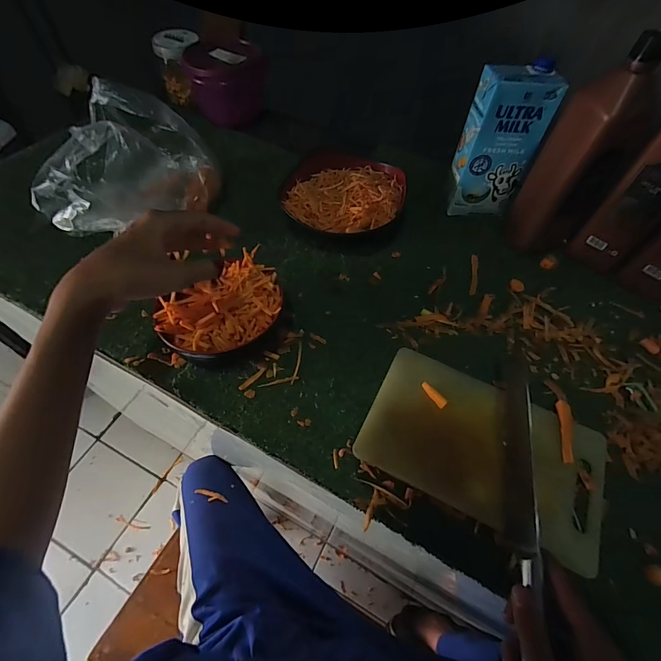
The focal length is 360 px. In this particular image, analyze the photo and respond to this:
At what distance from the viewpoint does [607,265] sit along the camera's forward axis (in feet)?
1.723

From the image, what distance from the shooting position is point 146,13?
1.340 m

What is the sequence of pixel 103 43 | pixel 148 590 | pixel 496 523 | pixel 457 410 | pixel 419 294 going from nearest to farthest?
pixel 496 523 → pixel 457 410 → pixel 419 294 → pixel 148 590 → pixel 103 43

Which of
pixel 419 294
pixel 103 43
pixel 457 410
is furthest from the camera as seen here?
pixel 103 43

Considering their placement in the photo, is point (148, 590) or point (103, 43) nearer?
point (148, 590)

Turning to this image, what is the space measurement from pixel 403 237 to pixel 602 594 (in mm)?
472

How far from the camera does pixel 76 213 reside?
1.529ft

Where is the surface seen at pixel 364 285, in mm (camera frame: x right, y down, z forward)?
(48, -65, 520)

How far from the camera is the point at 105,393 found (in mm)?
1367

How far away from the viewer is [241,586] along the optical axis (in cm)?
51.5

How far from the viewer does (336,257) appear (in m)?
0.548

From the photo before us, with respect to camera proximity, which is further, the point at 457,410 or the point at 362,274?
the point at 362,274

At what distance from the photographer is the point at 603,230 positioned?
1.678 ft

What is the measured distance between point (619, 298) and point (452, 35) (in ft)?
2.997

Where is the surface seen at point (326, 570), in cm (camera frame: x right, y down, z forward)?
(-1.2, 78.3, 118.9)

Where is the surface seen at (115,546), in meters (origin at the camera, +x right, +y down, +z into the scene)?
(-0.715, 0.716, 1.208)

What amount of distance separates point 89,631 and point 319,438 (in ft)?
4.134

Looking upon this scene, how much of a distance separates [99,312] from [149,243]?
6.6 centimetres

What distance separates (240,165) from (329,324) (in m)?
0.394

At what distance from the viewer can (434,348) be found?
1.505 ft

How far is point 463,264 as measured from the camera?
54.0 cm

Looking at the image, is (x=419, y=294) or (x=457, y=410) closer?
(x=457, y=410)

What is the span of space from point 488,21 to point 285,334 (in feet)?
3.543
